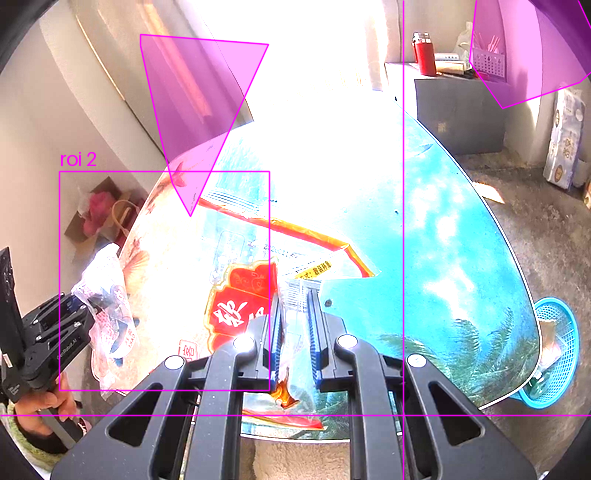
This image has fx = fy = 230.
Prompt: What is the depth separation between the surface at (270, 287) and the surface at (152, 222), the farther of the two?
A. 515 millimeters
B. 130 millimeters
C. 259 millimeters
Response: C. 259 millimeters

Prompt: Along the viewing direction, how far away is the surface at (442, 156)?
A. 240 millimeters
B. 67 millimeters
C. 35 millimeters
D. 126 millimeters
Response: A. 240 millimeters

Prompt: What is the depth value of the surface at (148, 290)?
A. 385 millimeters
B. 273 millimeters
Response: B. 273 millimeters

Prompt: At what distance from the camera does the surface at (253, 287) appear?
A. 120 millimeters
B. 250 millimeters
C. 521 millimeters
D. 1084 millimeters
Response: A. 120 millimeters

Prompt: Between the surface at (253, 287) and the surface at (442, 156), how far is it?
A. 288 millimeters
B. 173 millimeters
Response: A. 288 millimeters

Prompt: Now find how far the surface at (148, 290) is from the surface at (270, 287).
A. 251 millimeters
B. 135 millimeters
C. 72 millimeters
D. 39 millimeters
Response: A. 251 millimeters

